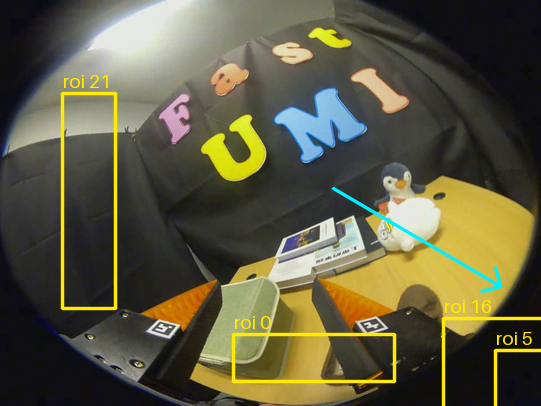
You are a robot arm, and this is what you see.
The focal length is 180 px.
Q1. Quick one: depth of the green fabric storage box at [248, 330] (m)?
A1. 0.238

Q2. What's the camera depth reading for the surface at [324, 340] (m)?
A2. 0.283

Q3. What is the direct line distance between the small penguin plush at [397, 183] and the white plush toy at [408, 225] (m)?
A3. 0.167

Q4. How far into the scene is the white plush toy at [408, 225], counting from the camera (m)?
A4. 0.382

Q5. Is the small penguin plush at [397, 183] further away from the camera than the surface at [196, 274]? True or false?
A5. False

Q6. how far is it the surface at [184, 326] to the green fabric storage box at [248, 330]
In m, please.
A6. 0.237

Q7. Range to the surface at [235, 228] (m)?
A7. 1.020

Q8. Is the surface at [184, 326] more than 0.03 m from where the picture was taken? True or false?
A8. True

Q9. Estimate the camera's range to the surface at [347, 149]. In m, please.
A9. 0.757

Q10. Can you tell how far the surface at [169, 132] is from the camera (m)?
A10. 1.004

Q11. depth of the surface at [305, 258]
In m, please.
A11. 0.574

